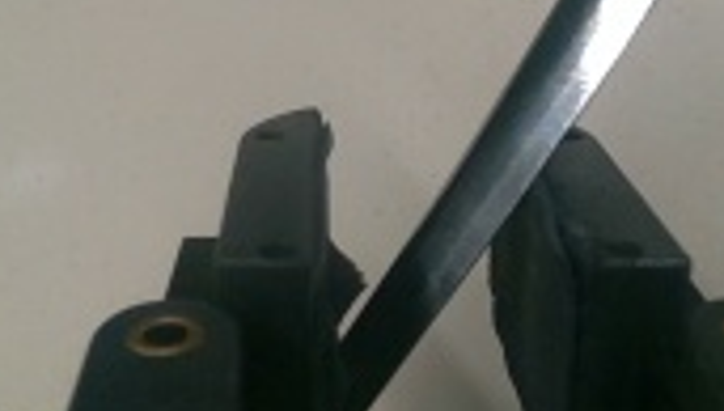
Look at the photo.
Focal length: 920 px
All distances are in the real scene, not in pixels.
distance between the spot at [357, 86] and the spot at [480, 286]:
1.8 inches.
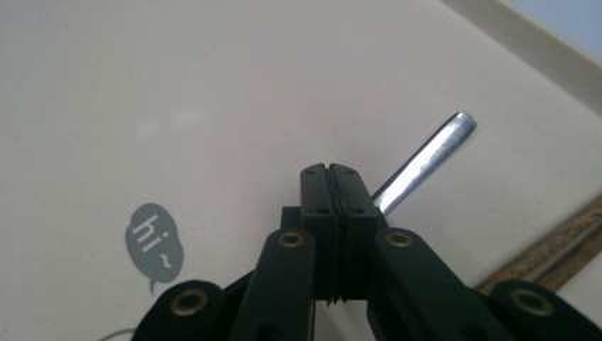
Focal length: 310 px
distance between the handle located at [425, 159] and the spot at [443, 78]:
1.7 inches.
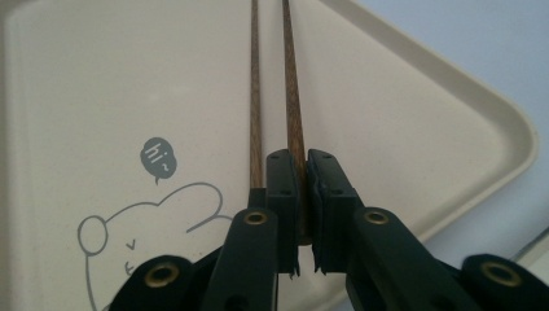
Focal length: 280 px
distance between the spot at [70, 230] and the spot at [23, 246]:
0.9 inches.
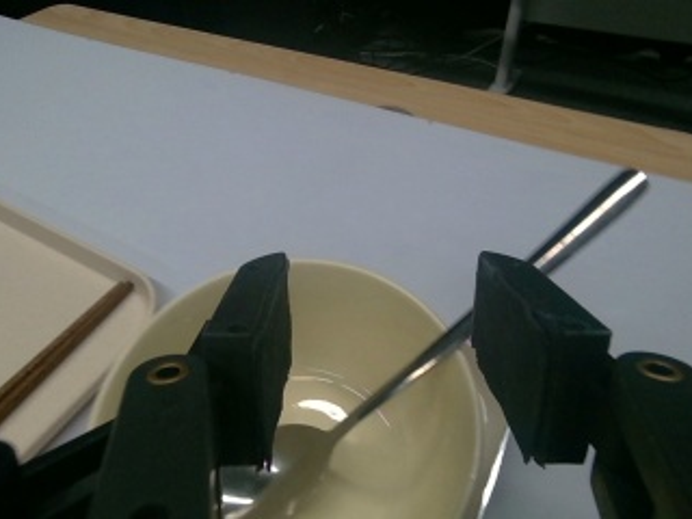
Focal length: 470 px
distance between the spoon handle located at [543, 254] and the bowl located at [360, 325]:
3.0 inches.
